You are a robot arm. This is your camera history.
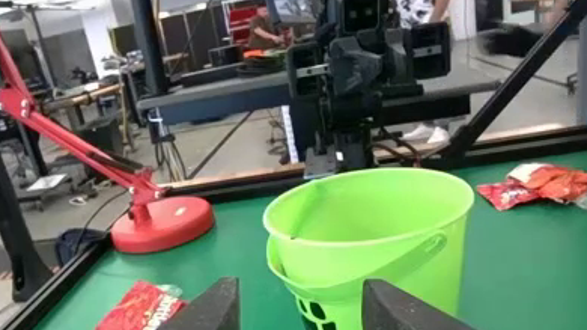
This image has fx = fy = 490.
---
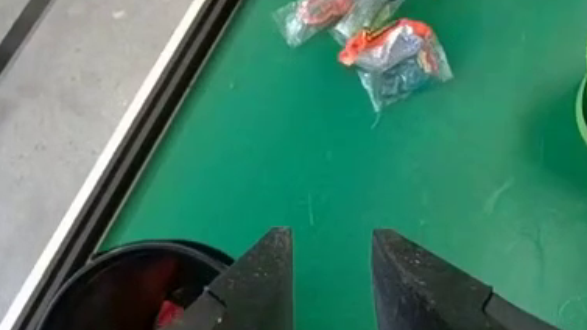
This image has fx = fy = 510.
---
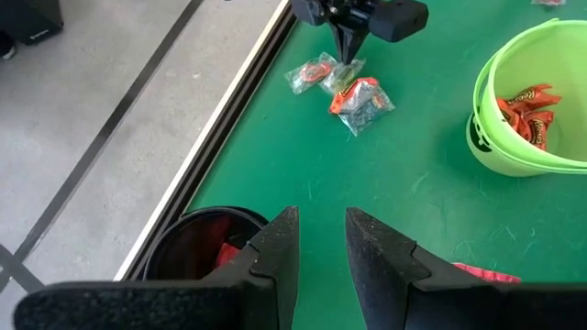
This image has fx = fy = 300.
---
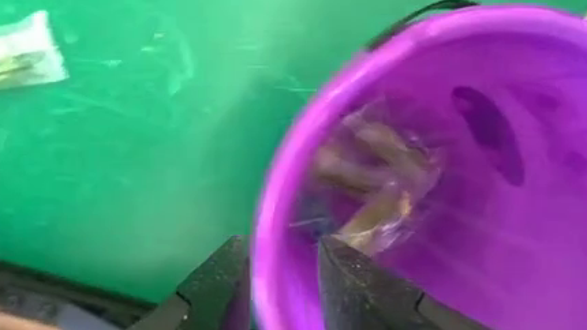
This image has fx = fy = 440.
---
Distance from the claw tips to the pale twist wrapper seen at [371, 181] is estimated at 0.167 metres.
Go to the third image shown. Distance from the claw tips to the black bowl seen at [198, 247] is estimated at 0.295 metres.
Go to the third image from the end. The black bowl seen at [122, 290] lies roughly 0.276 metres from the fingertips.
